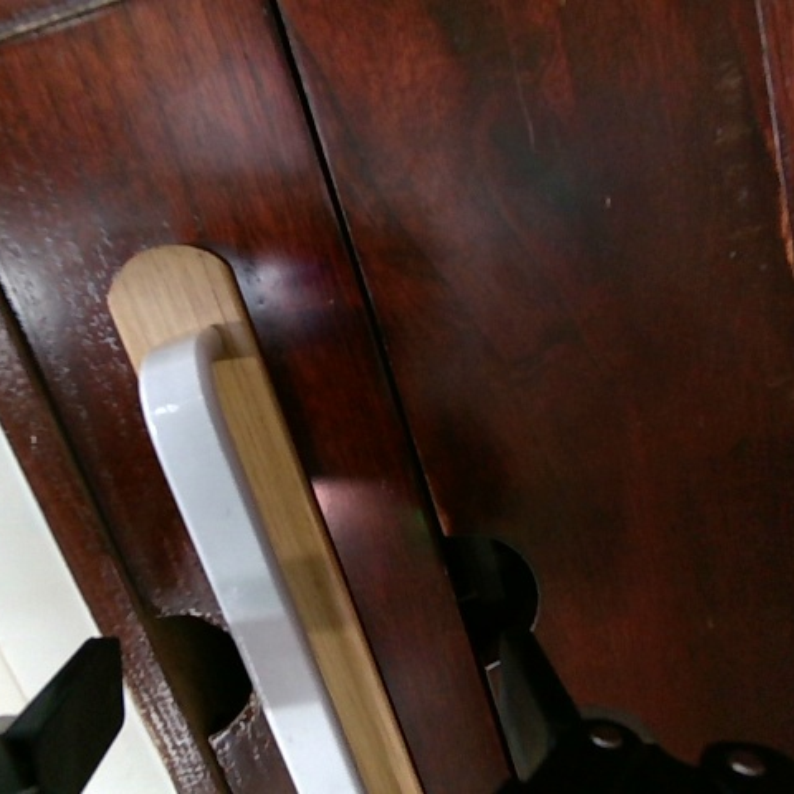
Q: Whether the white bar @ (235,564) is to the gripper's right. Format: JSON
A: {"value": false}
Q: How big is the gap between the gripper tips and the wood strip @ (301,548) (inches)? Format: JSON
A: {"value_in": 0.7}
